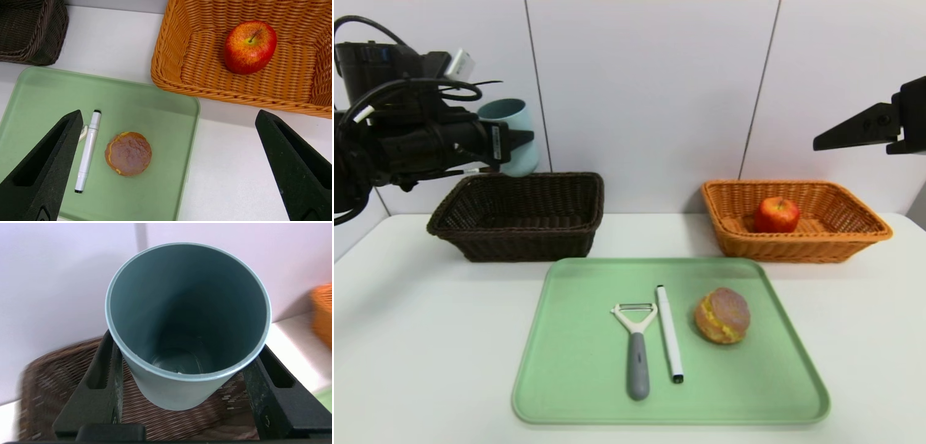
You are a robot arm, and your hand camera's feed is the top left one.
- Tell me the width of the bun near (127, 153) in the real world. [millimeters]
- approx. 72 millimeters
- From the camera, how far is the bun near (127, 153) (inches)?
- approx. 13.9 inches
